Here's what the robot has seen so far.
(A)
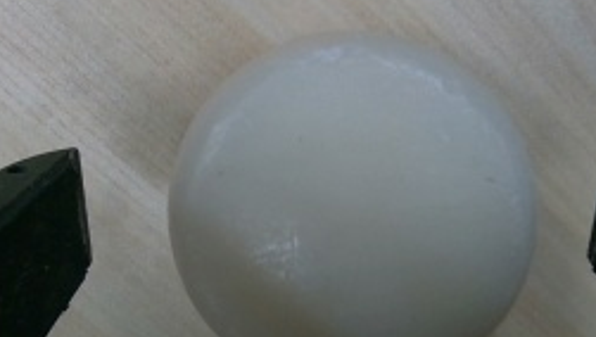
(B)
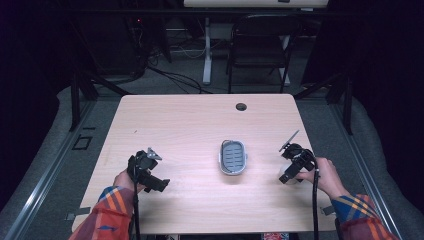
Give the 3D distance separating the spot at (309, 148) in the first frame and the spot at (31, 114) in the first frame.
~7.6 centimeters
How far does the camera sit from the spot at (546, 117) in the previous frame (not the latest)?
~12.3 centimeters
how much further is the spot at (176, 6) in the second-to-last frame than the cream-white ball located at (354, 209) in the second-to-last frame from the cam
~2.6 centimeters
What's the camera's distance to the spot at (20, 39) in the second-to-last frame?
~11.9 centimeters
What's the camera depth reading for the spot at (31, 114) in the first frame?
~12.4 centimeters
